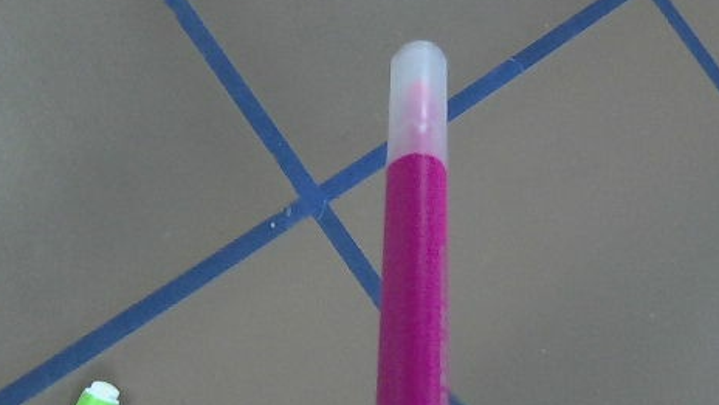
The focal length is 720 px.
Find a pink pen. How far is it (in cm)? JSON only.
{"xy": [411, 391], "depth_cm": 15.5}
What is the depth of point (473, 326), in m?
0.353
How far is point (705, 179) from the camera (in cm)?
39.8
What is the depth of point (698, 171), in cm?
39.8
